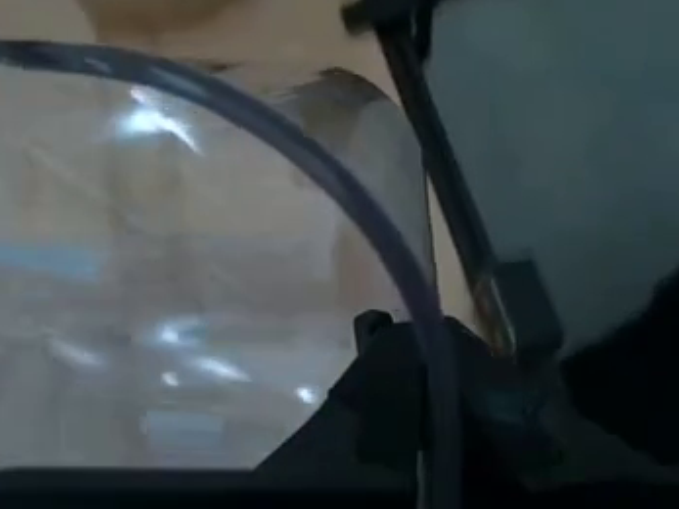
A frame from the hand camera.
Operator: What distance is the spot at pixel 339,455 from the camera at?
Robot: 6.2 cm
Operator: In terms of depth, which comes first from the camera: the spot at pixel 16,406 or the spot at pixel 235,46?
Robot: the spot at pixel 16,406
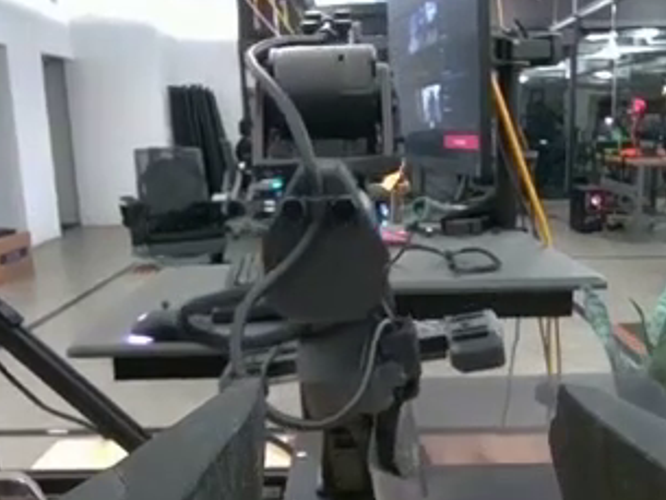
Operator: What distance is the spot at pixel 88,164 from the camera at?
Robot: 577.1 cm
Operator: In terms of depth, which comes first from the camera: the spot at pixel 656,90 or the spot at pixel 215,236?
Robot: the spot at pixel 215,236
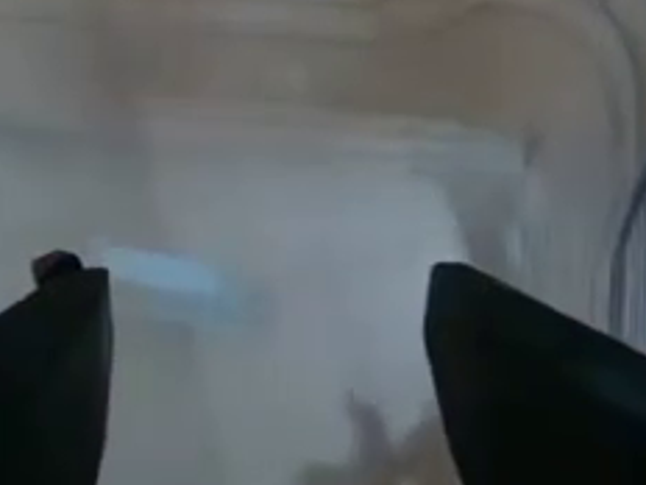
Operator: What distance is the spot at pixel 580,143 from the camera at?
Robot: 31.6 cm
Operator: In terms of depth, which comes first from the camera: the spot at pixel 165,280 or the spot at pixel 639,427?
Robot: the spot at pixel 639,427
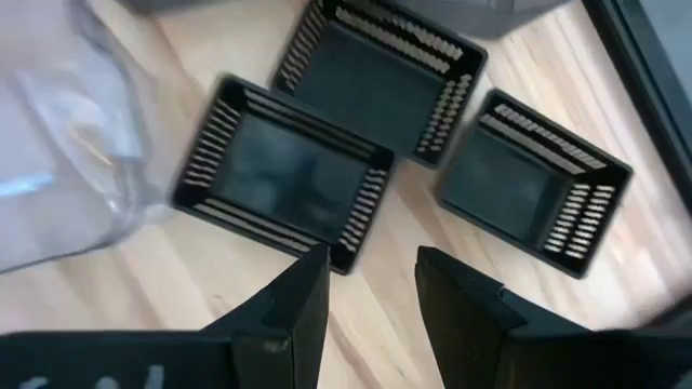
Operator: What distance is the spot at pixel 415,98 from the camera at?
Robot: 34.6 cm
